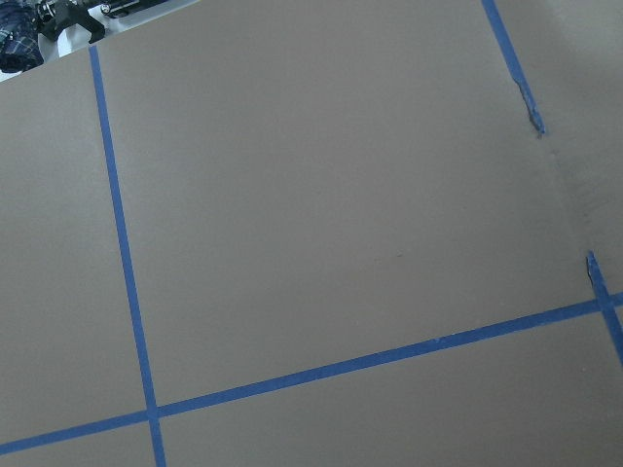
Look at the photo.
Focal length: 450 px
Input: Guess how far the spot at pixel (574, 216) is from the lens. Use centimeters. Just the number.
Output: 37.1
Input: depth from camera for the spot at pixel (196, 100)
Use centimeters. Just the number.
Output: 46.2
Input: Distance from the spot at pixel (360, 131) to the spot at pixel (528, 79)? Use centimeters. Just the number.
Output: 15.2
